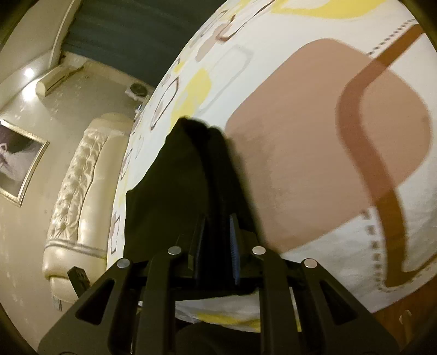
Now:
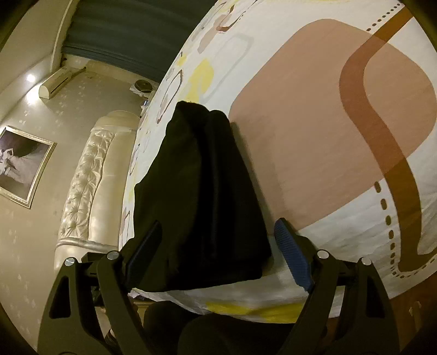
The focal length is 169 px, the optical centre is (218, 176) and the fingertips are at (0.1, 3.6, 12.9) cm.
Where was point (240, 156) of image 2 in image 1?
[234, 173]
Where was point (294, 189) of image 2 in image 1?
[287, 211]
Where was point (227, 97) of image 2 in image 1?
[224, 111]
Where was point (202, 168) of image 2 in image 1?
[205, 185]
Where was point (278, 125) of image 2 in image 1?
[275, 146]
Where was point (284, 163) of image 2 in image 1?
[279, 185]
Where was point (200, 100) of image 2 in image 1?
[196, 111]
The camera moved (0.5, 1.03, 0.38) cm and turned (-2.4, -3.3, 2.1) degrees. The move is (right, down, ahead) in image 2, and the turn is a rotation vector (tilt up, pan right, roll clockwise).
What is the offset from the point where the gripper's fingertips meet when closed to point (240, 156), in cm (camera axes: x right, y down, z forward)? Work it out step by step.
In image 1: (234, 173)
Lens distortion: small
Without the rotation = (234, 173) rotated by (2.4, 3.3, -2.1) degrees = (244, 165)
Shift in y = 165 - 156 = 9 px, too small to triangulate
Depth ~ 15.9 cm
Right of the camera = (x - centre x) * depth / focal length = (240 - 218) * 15.9 / 169 = 2.1 cm
Down from the camera = (y - centre y) * depth / focal length = (156 - 176) * 15.9 / 169 = -1.9 cm
Offset = (right, down, depth) - fingertips = (2.1, -1.9, 15.9) - (0.1, 3.6, 12.9) = (2.0, -5.5, 3.0) cm
Between the fingers? no
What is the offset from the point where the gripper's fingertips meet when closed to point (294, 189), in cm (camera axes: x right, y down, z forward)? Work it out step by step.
In image 1: (287, 211)
Lens distortion: too large to triangulate
Depth ~ 11.2 cm
Right of the camera ~ 5.4 cm
Down from the camera ~ 0.9 cm
Offset = (right, down, depth) - fingertips = (5.4, 0.9, 11.2) - (0.1, 3.6, 12.9) = (5.3, -2.7, -1.7) cm
Between the fingers? no
